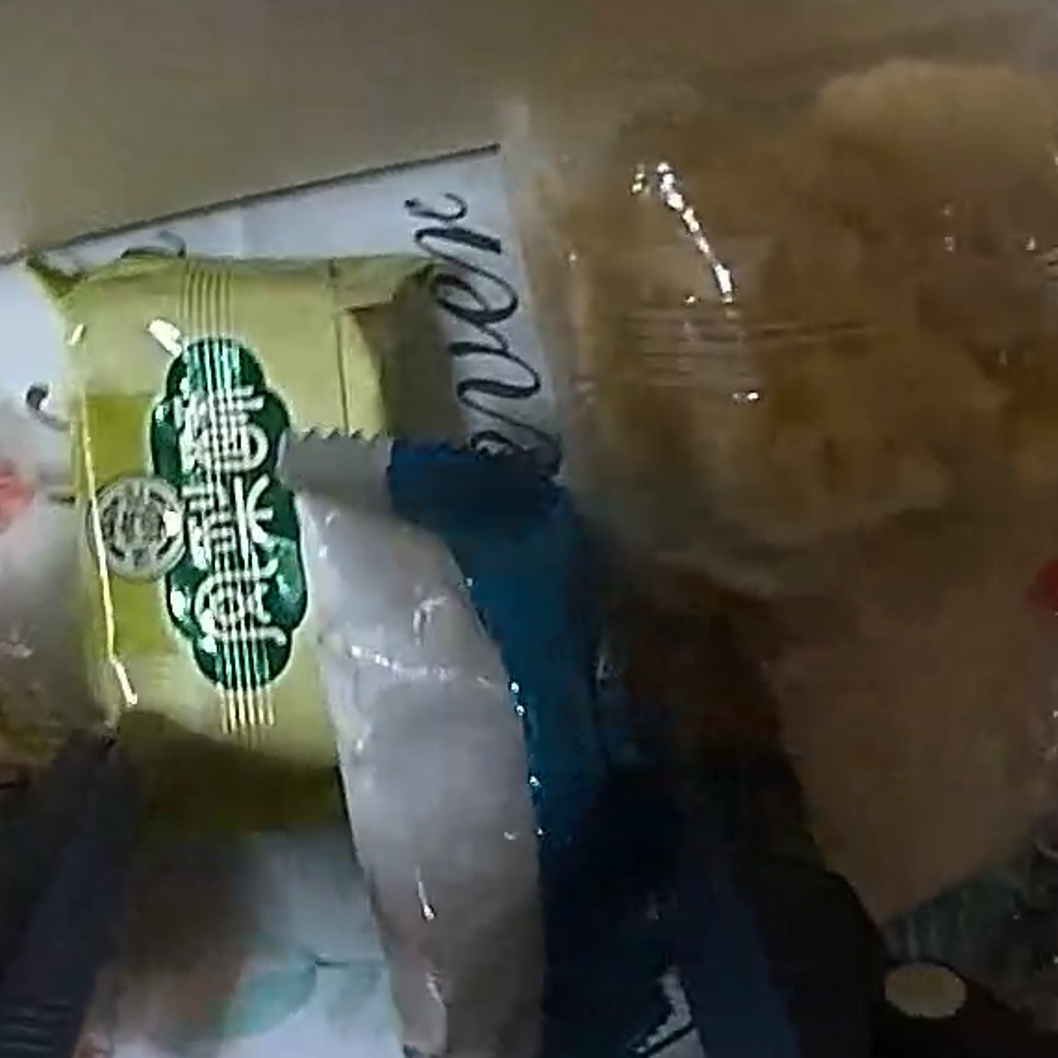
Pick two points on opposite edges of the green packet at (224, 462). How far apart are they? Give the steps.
Real size: about 5.4 cm
Endpoints: (219, 744), (228, 260)
Size in the image = sqrt((228 - 219)^2 + (744 - 260)^2) = 484 px
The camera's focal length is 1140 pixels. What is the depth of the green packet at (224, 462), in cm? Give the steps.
Distance = focal length * real size / size in the image = 1140 * 5.4 / 484 = 12.7 cm
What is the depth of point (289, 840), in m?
0.138
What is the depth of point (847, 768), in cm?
13.1
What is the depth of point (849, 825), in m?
0.131
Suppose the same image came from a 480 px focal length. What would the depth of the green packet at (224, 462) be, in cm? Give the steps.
Distance = focal length * real size / size in the image = 480 * 5.4 / 484 = 5.4 cm
